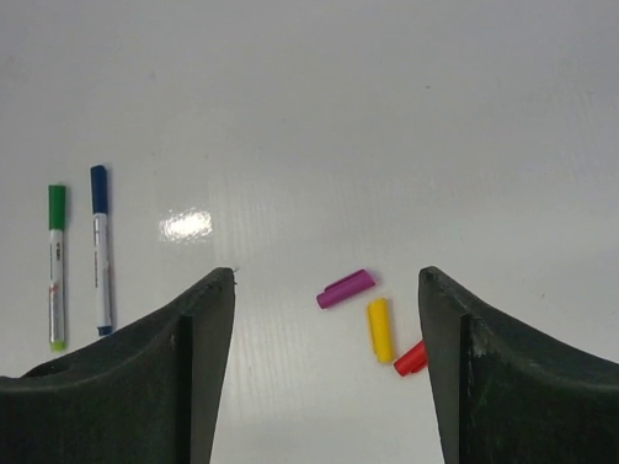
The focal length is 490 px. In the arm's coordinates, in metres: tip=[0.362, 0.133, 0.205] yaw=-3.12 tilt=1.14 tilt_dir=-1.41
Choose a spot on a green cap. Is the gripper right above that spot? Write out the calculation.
Green cap: at (57, 192)
Going straight down, the gripper lands at: (410, 310)
Gap right in the image ≈ -0.296 m
Gap up in the image ≈ 0.103 m
Image right, in the arm's axes = (cos(yaw), sin(yaw)) = (cos(-3.12), sin(-3.12)) = (-1.000, -0.022)
Image up, in the arm's axes = (-sin(yaw), cos(yaw)) = (0.022, -1.000)
Move = gap right · image right + gap up · image up = -0.296 · (-1.000, -0.022) + 0.103 · (0.022, -1.000) = (0.298, -0.096) m
Target = tip + move = (0.362, 0.133) + (0.298, -0.096) = (0.660, 0.037) m
Distance to move = √(0.298² + (-0.096)²) = 0.313 m
Lined up (within 0.02 m)? 0.313 ≥ 0.02, so no
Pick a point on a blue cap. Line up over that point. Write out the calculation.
Blue cap: at (97, 171)
Going straight down, the gripper lands at: (410, 310)
Gap right in the image ≈ -0.255 m
Gap up in the image ≈ 0.119 m
Image right, in the arm's axes = (cos(yaw), sin(yaw)) = (cos(-3.12), sin(-3.12)) = (-1.000, -0.022)
Image up, in the arm's axes = (-sin(yaw), cos(yaw)) = (0.022, -1.000)
Move = gap right · image right + gap up · image up = -0.255 · (-1.000, -0.022) + 0.119 · (0.022, -1.000) = (0.258, -0.113) m
Target = tip + move = (0.362, 0.133) + (0.258, -0.113) = (0.620, 0.020) m
Distance to move = √(0.258² + (-0.113)²) = 0.282 m
Already lined up (within 0.02 m)? 0.282 ≥ 0.02, so no
